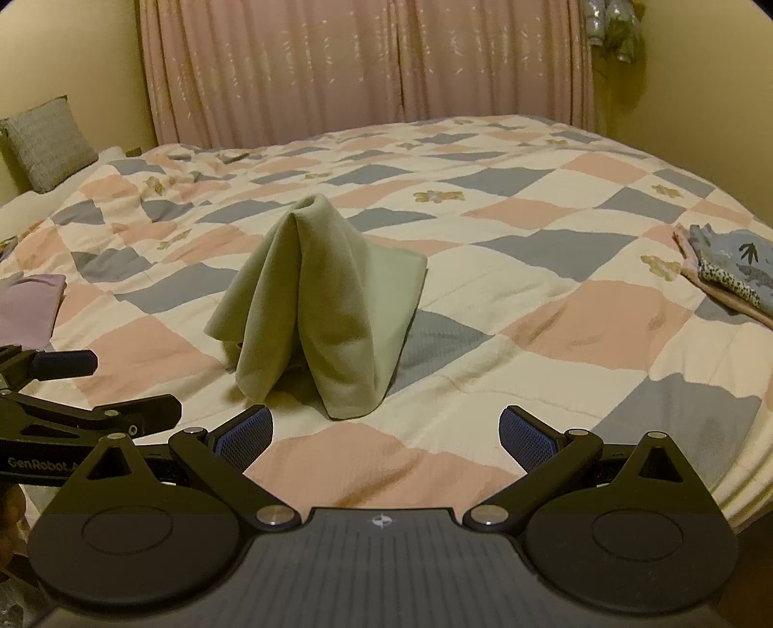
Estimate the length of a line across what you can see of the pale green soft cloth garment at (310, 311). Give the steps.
Physical size ≈ 13.0 cm
Edge pixels: (240, 269), (396, 363)
Apparent size = √((396 - 240)² + (363 - 269)²) = 182 px
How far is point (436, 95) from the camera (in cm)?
162.6
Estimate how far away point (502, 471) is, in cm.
18.9
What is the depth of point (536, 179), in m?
0.57
